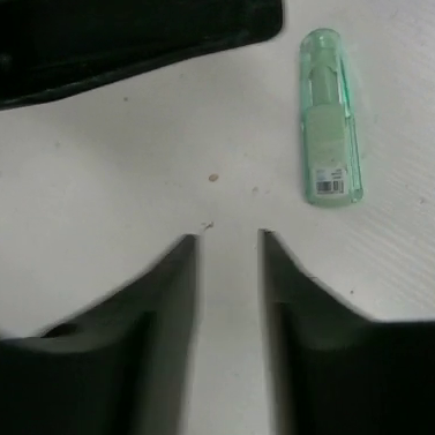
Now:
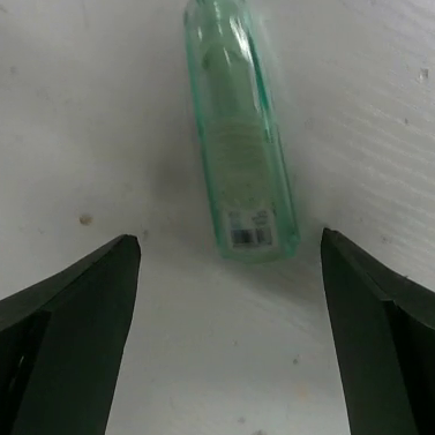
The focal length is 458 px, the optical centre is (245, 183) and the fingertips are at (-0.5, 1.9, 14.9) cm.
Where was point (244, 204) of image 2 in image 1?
[327, 163]
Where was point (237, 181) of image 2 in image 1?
[323, 148]
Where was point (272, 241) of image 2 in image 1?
[344, 190]
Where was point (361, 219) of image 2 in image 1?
[407, 185]
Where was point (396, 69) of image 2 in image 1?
out of view
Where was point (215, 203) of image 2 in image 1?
[308, 164]
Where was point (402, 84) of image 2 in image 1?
out of view
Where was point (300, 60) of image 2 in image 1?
[374, 77]
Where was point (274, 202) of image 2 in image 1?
[347, 164]
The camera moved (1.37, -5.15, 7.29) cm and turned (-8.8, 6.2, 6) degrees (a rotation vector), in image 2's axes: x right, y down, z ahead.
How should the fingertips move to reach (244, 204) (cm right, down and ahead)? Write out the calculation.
Match in image 1: (327, 163)
Lens distortion: small
Corrected for the turn = (327, 163) rotated by (8.8, -6.2, -6) degrees = (271, 86)
Parallax in y = 86 - 204 = -118 px
Pixels from centre = 86 - 183 = -97 px
Depth = (focal length * move down - pixels from centre * move ahead) / parallax = (458 * (-5.15) - (-97) * 7.29) / (-118) = (-2358.7 - (-707.13)) / (-118) = -1651.57 / (-118) = 14.0 cm
Right of the camera = (x - centre x) * depth / focal length = (244 - 245) * 14.0 / 458 = 0.0 cm
Down from the camera = (y - centre y) * depth / focal length = (204 - 183) * 14.0 / 458 = 0.6 cm
From the fingertips = (right, down, depth) - fingertips = (0.0, 0.6, 14.0) - (-0.5, 1.9, 14.9) = (0.5, -1.3, -0.9) cm
If I closed now, would that point be between the fingertips? maybe
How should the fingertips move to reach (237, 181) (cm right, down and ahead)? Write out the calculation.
Match in image 1: (323, 148)
Lens distortion: small
Corrected for the turn = (323, 148) rotated by (8.8, -6.2, -6) degrees = (266, 71)
Parallax in y = 71 - 181 = -110 px
Pixels from centre = 71 - 183 = -112 px
Depth = (focal length * move down - pixels from centre * move ahead) / parallax = (458 * (-5.15) - (-112) * 7.29) / (-110) = (-2358.7 - (-816.48)) / (-110) = -1542.22 / (-110) = 14.0 cm
Right of the camera = (x - centre x) * depth / focal length = (237 - 245) * 14.0 / 458 = -0.2 cm
Down from the camera = (y - centre y) * depth / focal length = (181 - 183) * 14.0 / 458 = -0.1 cm
From the fingertips = (right, down, depth) - fingertips = (-0.2, -0.1, 14.0) - (-0.5, 1.9, 14.9) = (0.3, -2.0, -0.9) cm
If I closed now, would that point be between the fingertips? no
